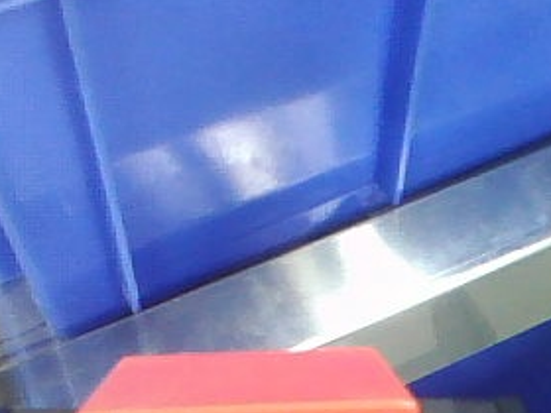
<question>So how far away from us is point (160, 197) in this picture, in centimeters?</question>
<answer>Approximately 29.1 cm</answer>
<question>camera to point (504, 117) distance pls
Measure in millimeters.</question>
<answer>Approximately 347 mm</answer>
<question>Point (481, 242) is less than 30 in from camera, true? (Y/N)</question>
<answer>Y</answer>
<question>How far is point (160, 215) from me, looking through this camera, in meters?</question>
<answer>Approximately 0.297 m</answer>
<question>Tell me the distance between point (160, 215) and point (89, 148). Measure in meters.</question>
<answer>Approximately 0.043 m</answer>
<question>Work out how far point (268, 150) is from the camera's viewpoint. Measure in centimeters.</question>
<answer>Approximately 29.9 cm</answer>
